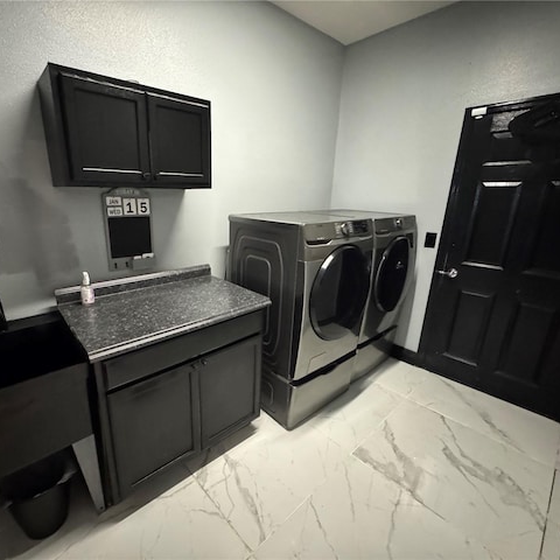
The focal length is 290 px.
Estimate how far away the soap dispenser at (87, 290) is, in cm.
155.6
